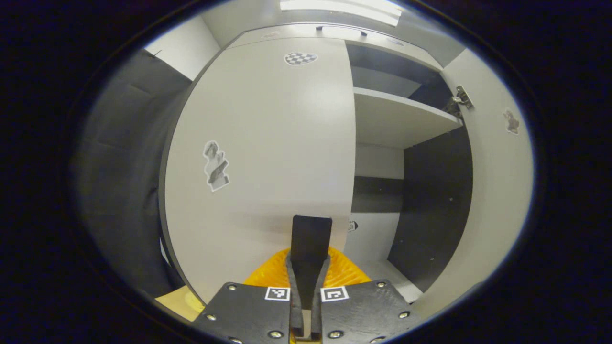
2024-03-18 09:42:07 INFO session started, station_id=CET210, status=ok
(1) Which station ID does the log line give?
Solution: The log line gives the station ID as CET210.
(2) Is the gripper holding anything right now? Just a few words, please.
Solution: Nothing that I can see
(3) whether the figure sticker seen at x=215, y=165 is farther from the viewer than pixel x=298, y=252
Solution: Yes
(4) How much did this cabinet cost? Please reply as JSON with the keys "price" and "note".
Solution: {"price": null, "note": "The price can't be told from the photo."}
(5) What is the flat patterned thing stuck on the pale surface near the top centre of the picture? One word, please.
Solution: Sticker
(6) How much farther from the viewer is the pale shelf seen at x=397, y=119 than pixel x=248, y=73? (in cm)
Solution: The pale shelf seen at x=397, y=119 is farther by 7.6 cm.
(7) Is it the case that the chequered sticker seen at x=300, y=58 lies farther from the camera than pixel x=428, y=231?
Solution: No
